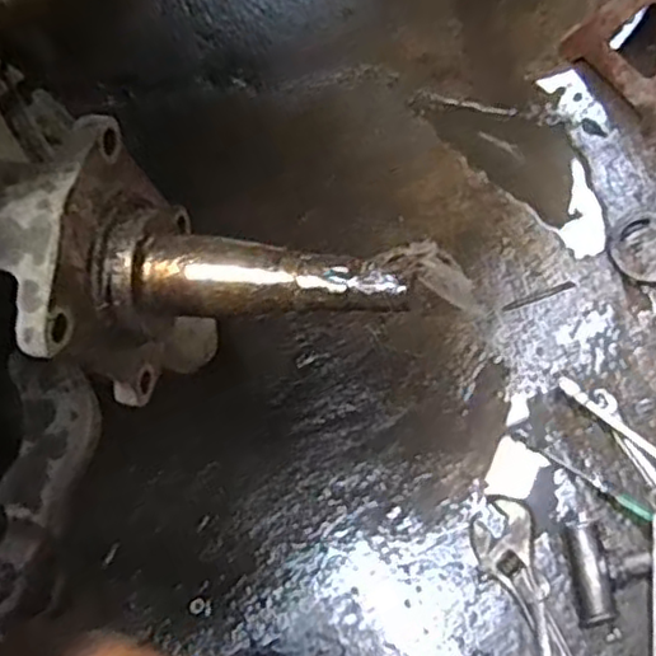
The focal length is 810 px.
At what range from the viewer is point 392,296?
401mm

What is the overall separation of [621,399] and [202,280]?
54.9 cm

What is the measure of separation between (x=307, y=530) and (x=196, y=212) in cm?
38.6

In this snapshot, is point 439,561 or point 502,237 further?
point 502,237

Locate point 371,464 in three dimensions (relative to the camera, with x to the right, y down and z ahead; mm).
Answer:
(50, 139, 841)

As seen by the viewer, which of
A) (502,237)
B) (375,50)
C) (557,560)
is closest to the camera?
(557,560)

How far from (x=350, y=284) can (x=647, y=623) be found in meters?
0.529

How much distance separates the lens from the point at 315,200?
95.6 centimetres

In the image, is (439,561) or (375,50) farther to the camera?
(375,50)

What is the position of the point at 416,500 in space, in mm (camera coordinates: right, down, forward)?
(93, 172, 819)

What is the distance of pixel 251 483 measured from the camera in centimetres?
84.8

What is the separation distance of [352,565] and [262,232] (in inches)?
15.22

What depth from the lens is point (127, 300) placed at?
414 millimetres

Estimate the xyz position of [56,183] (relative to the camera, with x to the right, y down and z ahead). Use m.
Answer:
(-0.119, -0.066, 0.382)

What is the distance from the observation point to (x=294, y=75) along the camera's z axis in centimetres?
102.6

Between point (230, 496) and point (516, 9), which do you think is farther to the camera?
point (516, 9)

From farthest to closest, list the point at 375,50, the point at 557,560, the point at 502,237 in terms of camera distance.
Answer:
1. the point at 375,50
2. the point at 502,237
3. the point at 557,560

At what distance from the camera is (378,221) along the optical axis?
92.2 cm

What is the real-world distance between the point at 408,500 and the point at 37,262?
20.93 inches

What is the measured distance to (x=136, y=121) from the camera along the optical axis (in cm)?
98.9

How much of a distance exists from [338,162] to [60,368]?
1.790 feet

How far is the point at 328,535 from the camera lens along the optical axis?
818 millimetres

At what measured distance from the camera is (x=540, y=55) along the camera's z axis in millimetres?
965
